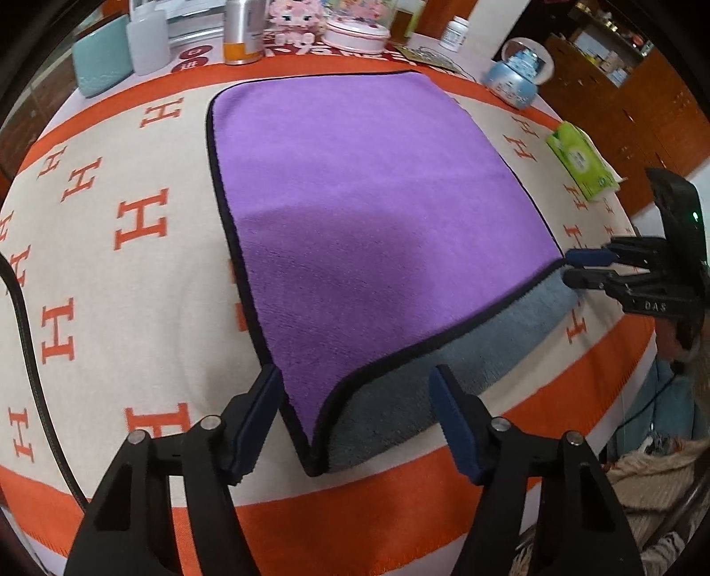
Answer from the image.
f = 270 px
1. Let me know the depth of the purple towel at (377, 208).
0.181 m.
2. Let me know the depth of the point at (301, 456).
0.121 m.
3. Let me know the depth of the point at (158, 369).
0.123 m.
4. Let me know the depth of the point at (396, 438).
0.125 m.
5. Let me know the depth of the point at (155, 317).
0.131 m.
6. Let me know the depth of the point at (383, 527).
0.121 m.
